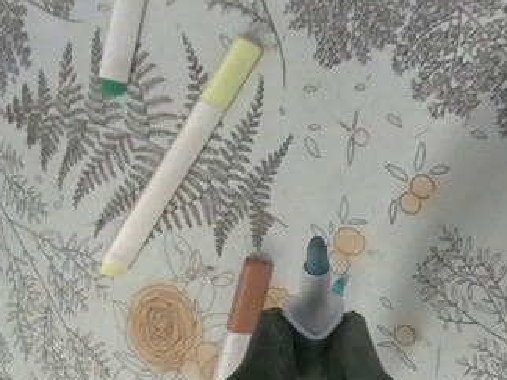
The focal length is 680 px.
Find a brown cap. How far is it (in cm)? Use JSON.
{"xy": [257, 271], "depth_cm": 28.1}
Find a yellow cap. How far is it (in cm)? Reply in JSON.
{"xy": [243, 55], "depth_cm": 27.5}
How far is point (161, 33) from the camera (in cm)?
29.8
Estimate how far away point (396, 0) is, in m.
0.259
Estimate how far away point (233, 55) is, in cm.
27.5
